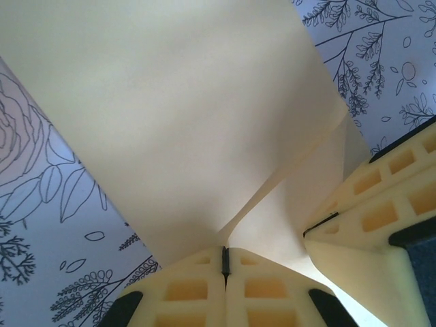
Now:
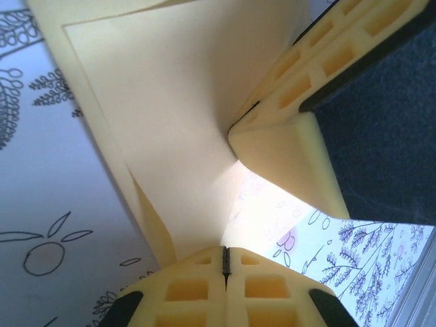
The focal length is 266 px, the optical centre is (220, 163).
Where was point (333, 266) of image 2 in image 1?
out of view
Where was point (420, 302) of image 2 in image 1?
out of view
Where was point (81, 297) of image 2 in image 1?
out of view
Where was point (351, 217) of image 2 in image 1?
moved
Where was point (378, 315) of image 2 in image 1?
out of view
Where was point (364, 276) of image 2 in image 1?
out of view
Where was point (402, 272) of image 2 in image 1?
out of view
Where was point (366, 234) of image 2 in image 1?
out of view
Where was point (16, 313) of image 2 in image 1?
out of view
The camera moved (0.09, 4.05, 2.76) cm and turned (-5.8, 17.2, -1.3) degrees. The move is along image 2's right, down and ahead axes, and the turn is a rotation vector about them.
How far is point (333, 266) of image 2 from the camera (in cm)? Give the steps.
In image 1: out of view, so can't triangulate
Depth by eye ≈ 14.4 cm
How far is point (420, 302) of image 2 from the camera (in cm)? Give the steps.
In image 1: out of view, so can't triangulate
Depth by eye ≈ 24.2 cm
